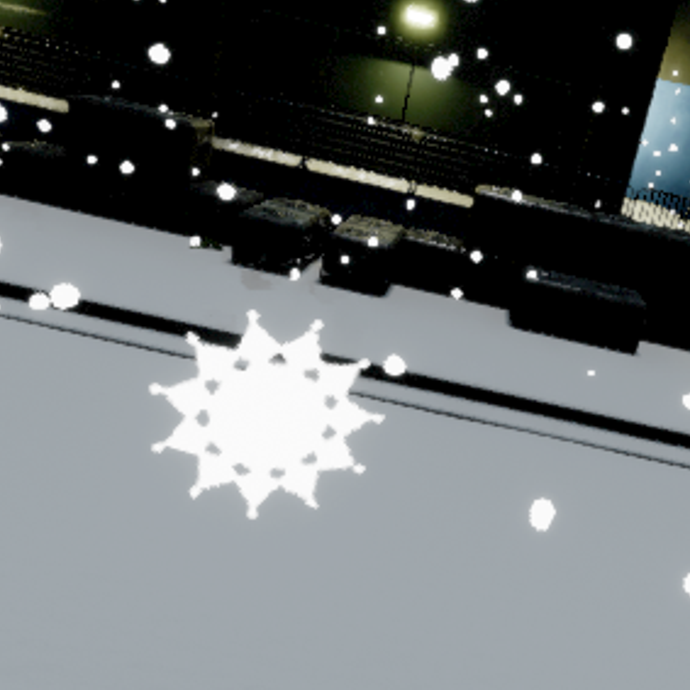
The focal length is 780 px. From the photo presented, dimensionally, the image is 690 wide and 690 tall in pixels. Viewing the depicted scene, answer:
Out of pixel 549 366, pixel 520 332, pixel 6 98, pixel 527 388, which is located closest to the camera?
pixel 527 388

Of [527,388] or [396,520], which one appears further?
[527,388]

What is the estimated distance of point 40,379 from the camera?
26.8 feet

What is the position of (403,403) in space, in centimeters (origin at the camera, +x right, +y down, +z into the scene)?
(72, 64, 889)

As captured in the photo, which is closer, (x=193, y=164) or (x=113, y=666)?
(x=113, y=666)

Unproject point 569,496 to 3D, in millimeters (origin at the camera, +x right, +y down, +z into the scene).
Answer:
(2215, 1471, 7443)

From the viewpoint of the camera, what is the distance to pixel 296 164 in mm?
13829

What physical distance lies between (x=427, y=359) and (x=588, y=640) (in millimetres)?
4691

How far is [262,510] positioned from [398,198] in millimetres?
8058

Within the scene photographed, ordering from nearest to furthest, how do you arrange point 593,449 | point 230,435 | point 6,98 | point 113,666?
point 230,435, point 113,666, point 593,449, point 6,98

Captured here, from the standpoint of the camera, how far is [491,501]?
7152 millimetres

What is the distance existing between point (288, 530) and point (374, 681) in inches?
64.2

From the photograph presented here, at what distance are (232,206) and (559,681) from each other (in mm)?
9649

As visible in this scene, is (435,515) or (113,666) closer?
(113,666)

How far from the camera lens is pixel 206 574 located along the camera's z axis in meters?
5.68

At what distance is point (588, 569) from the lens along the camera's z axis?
629cm

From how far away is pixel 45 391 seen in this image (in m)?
7.95

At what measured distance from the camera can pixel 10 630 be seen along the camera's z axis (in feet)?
16.5

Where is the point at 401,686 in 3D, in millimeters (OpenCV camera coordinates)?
(382, 2050, 4882)

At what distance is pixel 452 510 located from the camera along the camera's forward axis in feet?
22.6

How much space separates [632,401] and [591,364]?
123cm

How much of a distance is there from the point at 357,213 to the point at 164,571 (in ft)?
29.4

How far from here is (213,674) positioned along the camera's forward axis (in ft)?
15.9
